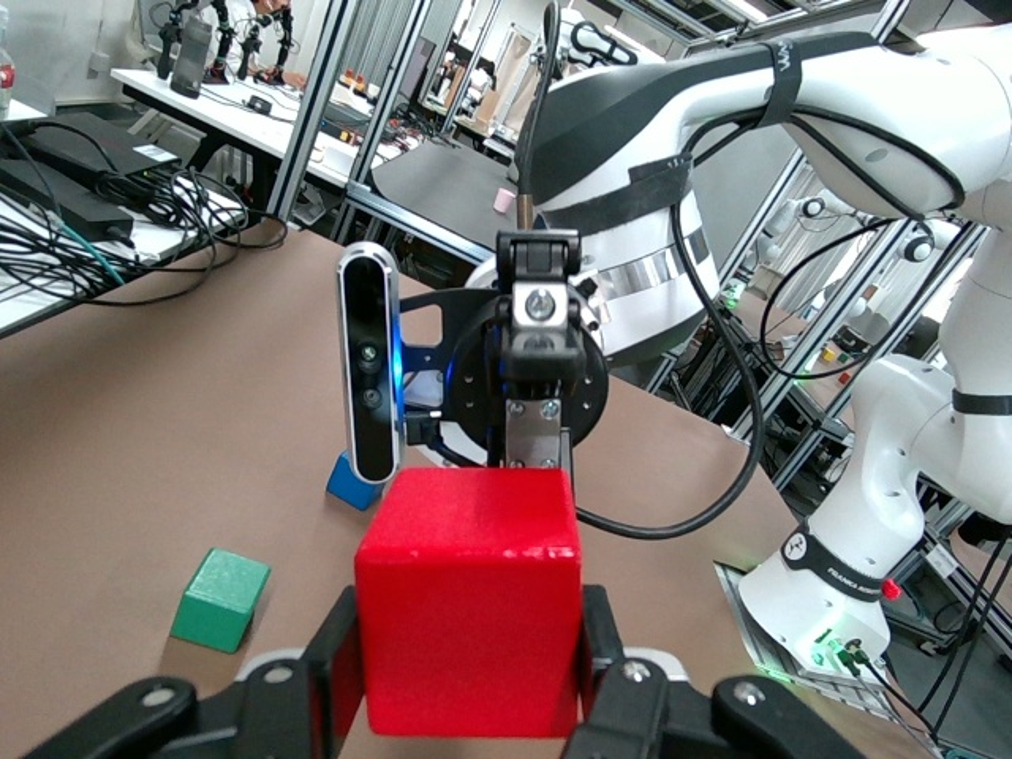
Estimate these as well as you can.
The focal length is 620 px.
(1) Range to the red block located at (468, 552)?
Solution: 134 mm
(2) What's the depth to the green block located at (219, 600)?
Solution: 455 mm
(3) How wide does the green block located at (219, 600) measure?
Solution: 51 mm
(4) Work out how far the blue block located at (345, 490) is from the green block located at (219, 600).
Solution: 234 mm
